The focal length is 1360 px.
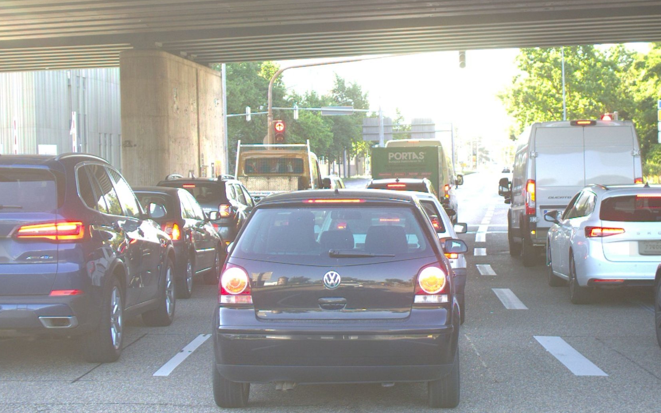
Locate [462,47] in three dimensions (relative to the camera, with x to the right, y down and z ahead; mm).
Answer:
(3772, -4542, 39085)

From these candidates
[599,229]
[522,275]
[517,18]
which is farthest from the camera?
[517,18]

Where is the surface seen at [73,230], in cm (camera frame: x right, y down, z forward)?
(-199, 18, 1055)

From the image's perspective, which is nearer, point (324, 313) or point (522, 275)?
point (324, 313)

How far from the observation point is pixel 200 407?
9.16m

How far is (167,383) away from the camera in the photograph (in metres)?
10.2

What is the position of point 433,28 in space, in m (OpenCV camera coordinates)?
(2.53, -4.35, 33.45)

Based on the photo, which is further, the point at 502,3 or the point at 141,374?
the point at 502,3

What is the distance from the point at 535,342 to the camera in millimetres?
13040

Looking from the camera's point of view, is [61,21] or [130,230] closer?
[130,230]

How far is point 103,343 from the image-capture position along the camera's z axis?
11.0m

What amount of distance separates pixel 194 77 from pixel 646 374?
2698 cm

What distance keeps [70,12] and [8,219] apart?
18702mm

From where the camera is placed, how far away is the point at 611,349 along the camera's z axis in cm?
1260

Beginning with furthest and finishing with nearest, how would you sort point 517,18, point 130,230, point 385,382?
point 517,18, point 130,230, point 385,382

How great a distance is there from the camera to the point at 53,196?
10716 mm

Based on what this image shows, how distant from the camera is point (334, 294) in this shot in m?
8.46

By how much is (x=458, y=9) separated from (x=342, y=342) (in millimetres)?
22315

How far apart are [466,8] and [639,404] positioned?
2093 centimetres

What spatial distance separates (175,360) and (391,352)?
3567 mm

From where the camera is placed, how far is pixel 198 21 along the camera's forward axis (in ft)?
101

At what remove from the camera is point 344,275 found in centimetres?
849

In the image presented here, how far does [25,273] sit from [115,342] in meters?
0.95
